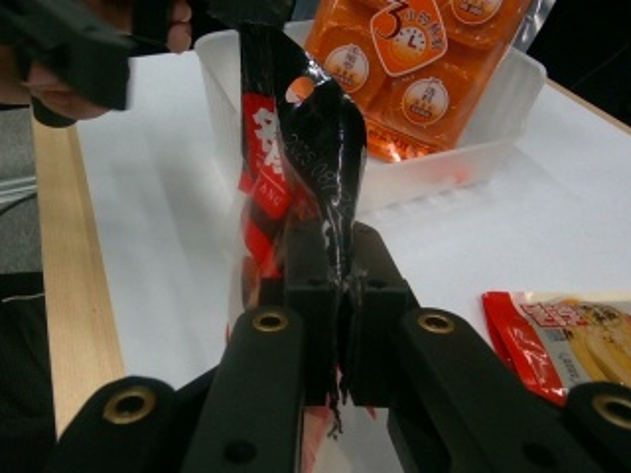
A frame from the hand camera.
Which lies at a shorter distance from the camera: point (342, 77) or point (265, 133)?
point (265, 133)
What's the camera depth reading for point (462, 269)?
30.5 cm
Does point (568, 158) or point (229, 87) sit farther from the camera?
point (568, 158)
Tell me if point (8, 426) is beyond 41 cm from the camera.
no
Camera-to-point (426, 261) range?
30.8 cm
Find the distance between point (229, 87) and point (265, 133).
26.9 cm
